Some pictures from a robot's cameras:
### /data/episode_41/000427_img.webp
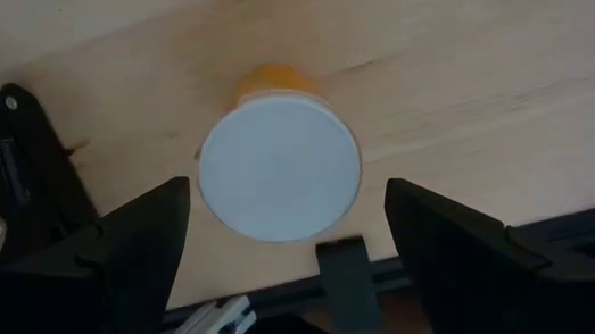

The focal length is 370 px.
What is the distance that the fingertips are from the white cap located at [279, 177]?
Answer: 1.7 centimeters
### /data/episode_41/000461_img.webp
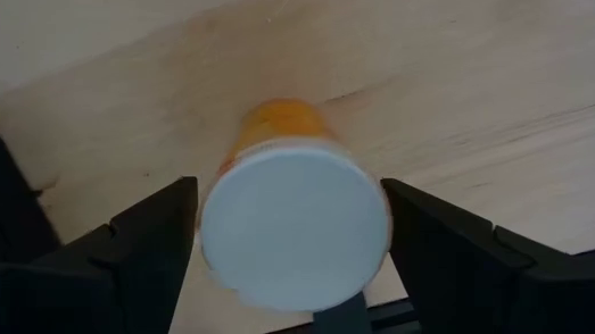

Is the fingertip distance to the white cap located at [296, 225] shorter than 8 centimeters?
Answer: yes
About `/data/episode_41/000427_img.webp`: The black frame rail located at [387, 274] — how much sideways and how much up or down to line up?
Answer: right by 5.7 centimeters; down by 8.0 centimeters
